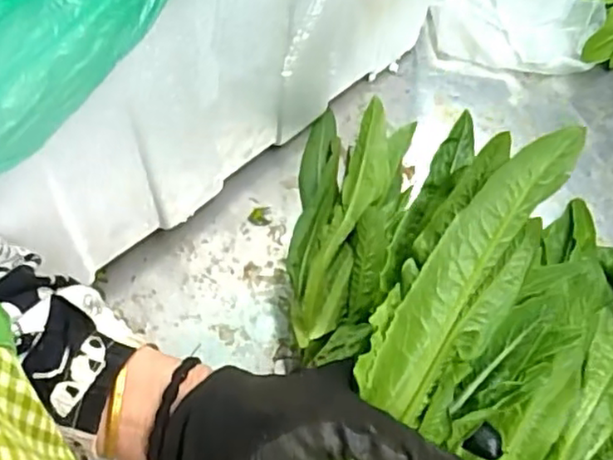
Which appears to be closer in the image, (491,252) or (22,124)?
(22,124)

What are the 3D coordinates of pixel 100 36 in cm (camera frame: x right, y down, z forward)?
(-8.8, -8.3, 27.8)

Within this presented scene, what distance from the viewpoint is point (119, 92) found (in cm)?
36.3

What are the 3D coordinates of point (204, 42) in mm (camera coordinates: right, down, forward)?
(-60, -110, 384)

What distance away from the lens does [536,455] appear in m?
0.407

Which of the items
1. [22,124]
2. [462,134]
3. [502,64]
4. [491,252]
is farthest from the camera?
[502,64]

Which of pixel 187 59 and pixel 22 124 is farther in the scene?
pixel 187 59

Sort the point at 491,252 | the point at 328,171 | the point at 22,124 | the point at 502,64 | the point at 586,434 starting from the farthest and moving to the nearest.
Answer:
the point at 502,64
the point at 328,171
the point at 586,434
the point at 491,252
the point at 22,124

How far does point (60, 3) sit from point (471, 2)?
17.60 inches

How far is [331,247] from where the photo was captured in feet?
1.623

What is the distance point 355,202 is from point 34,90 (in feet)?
0.908

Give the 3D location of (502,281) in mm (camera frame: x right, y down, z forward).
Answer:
(98, 26, 324)

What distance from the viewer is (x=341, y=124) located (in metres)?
0.591

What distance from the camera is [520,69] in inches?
24.30

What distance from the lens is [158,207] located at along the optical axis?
481mm

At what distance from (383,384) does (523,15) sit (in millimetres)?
456

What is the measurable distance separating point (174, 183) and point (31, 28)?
0.205 m

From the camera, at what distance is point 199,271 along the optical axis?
52.2cm

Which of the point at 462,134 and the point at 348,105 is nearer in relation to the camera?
the point at 462,134

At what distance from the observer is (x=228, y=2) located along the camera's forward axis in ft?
1.222

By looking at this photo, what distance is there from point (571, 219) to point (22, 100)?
41.0 cm

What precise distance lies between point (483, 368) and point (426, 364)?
5.2cm

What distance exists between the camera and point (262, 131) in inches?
20.62
